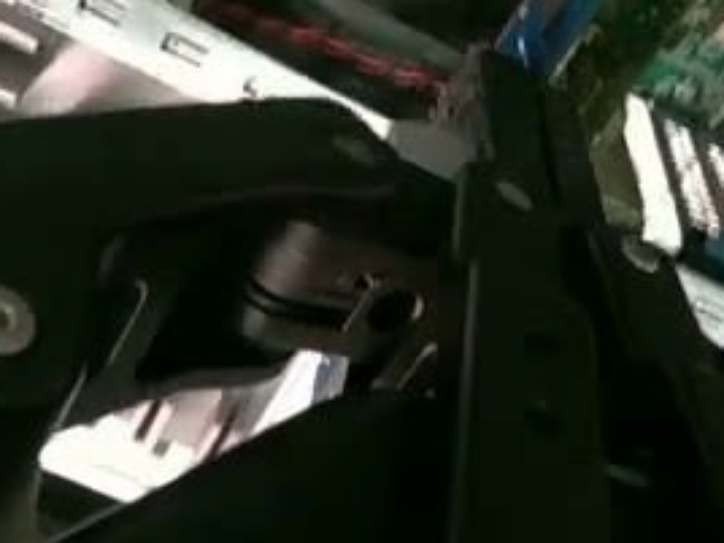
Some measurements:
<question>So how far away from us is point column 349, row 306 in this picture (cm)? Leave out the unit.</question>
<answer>11.5</answer>
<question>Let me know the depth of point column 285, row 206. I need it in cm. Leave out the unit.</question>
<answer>10.6</answer>
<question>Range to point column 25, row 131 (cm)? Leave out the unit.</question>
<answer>9.7</answer>
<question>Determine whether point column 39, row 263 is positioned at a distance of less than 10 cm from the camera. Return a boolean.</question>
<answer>True</answer>
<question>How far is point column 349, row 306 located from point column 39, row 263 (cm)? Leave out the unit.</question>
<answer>3.9</answer>
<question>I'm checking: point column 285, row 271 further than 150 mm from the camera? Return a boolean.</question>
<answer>False</answer>
